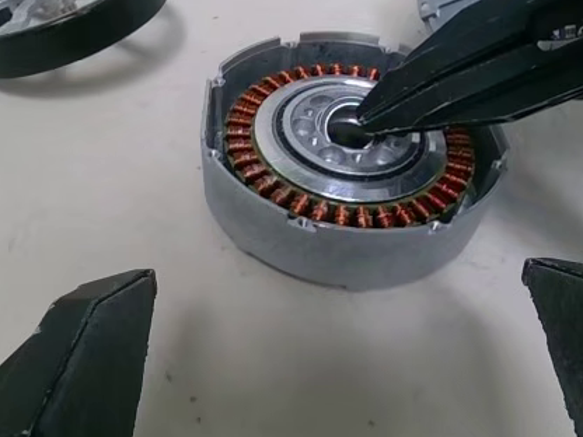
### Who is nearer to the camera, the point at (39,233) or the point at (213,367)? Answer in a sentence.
Between the point at (39,233) and the point at (213,367), the one closer to the camera is the point at (213,367).

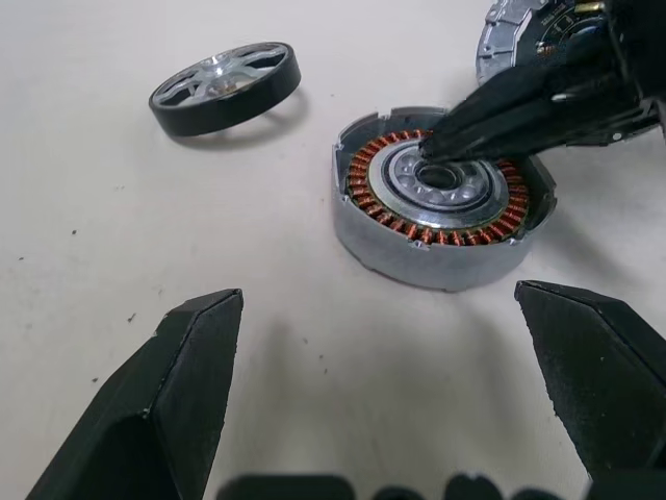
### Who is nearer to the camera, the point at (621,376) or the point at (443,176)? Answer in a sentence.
Between the point at (621,376) and the point at (443,176), the one closer to the camera is the point at (621,376).

